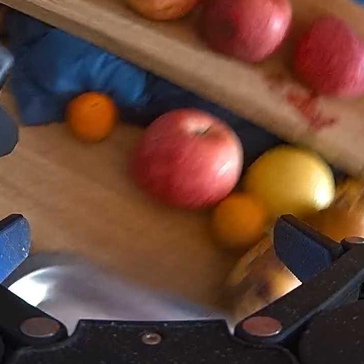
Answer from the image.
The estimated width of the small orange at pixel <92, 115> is 3.7 cm.
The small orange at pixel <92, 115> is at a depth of 25.9 cm.
